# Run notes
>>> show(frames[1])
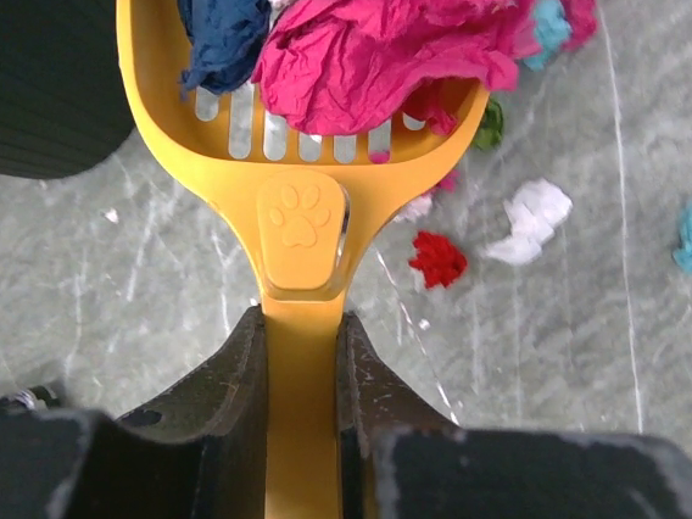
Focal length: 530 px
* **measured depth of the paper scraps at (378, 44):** 0.127 metres
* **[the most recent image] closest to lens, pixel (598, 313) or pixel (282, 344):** pixel (282, 344)
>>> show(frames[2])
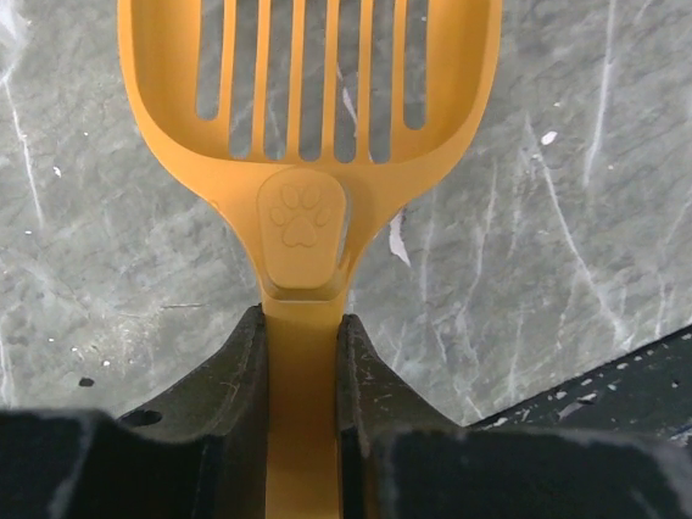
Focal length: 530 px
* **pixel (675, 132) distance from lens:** 0.264 metres
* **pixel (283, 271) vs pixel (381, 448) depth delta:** 0.088 metres
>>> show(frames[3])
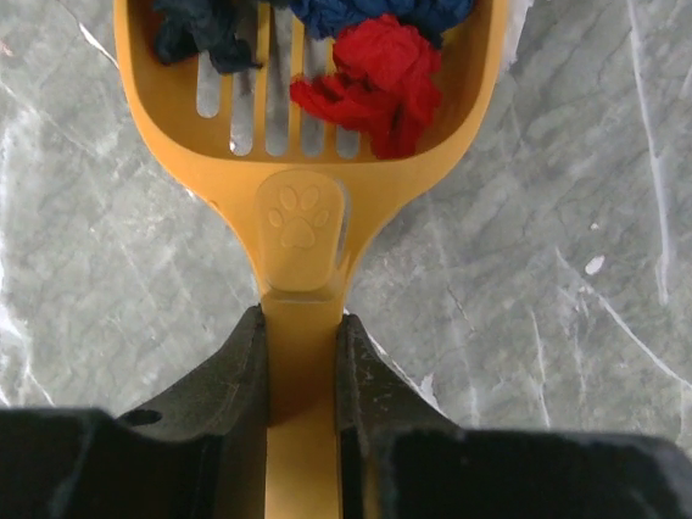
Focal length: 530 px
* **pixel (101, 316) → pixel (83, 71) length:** 0.095 metres
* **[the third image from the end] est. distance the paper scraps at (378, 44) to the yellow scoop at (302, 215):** 0.047 metres
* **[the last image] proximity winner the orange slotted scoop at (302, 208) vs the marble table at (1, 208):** the orange slotted scoop
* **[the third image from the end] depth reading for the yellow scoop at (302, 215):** 0.117 metres
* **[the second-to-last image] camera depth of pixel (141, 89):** 0.136 metres
